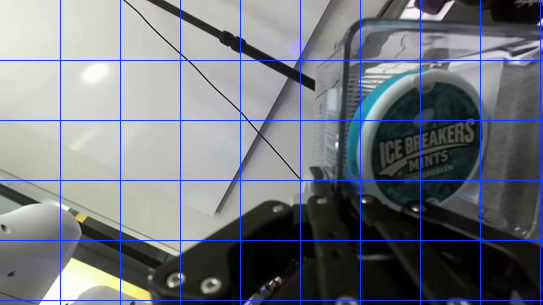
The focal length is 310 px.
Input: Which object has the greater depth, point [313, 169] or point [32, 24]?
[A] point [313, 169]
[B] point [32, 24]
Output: [B] point [32, 24]
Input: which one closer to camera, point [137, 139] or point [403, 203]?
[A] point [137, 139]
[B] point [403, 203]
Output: [B] point [403, 203]
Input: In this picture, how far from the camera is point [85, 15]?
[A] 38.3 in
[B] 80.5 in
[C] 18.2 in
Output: [A] 38.3 in
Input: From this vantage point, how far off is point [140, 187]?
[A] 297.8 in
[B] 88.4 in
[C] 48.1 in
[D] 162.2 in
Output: [C] 48.1 in
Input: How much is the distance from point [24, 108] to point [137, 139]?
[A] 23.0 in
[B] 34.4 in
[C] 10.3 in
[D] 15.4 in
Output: [D] 15.4 in
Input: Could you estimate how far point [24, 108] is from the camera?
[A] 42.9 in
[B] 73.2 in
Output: [A] 42.9 in
